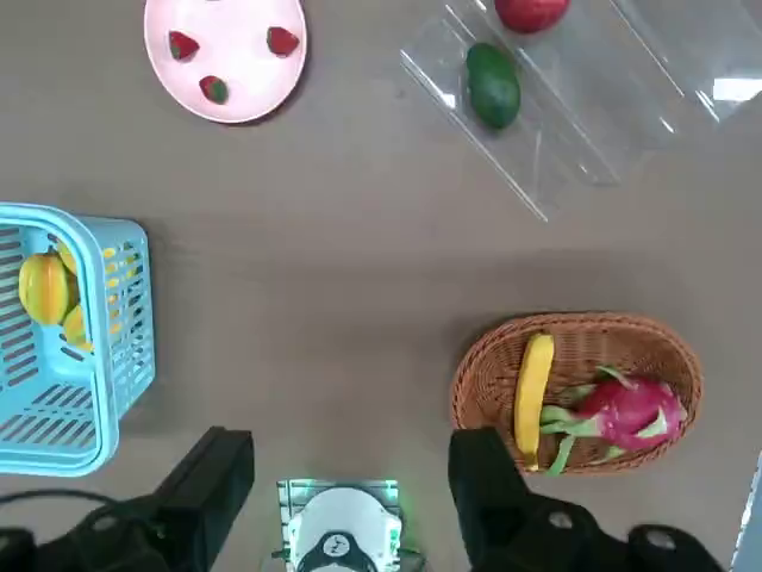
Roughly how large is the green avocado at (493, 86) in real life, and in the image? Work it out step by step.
Real size ≈ 9.2 cm
Edges: (489, 44), (497, 128)
Apparent size = √((497 - 489)² + (128 - 44)²) = 84 px
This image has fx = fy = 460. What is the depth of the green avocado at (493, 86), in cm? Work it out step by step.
Depth = focal length × real size / apparent size = 460 × 9.2 / 84 = 50.4 cm
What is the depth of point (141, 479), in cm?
76.4
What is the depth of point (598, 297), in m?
0.660
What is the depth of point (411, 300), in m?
0.669
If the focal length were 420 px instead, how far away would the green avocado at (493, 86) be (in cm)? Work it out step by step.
Depth = focal length × real size / apparent size = 420 × 9.2 / 84 = 46.0 cm
